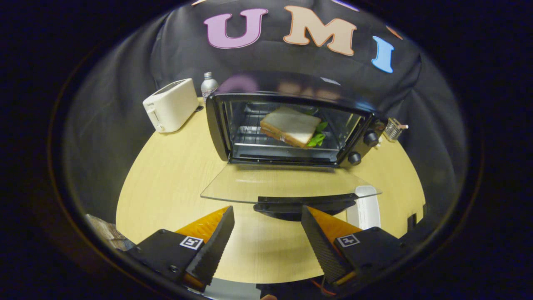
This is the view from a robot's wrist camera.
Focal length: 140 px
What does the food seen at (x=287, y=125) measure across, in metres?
0.134 m
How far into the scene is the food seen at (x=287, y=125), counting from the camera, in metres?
0.271 m
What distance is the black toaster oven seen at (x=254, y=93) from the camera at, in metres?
0.180 m
